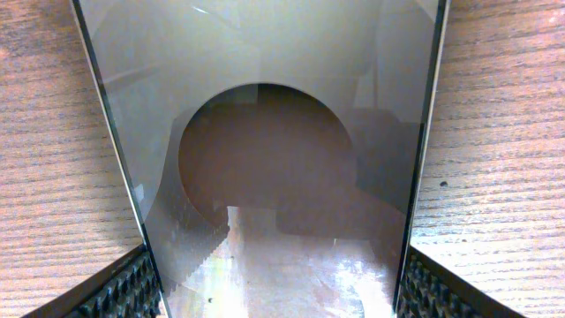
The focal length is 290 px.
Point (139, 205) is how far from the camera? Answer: Seen from the camera, point (139, 205) lies at a depth of 7.9 cm.
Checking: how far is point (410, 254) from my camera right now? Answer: The depth at point (410, 254) is 8.4 cm.
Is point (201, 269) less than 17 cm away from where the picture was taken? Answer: Yes.
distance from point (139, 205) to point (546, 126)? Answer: Measured point to point, point (139, 205) and point (546, 126) are 11.3 cm apart.
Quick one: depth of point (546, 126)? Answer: In this image, the depth of point (546, 126) is roughly 7.6 cm.
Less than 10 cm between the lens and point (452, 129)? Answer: Yes.
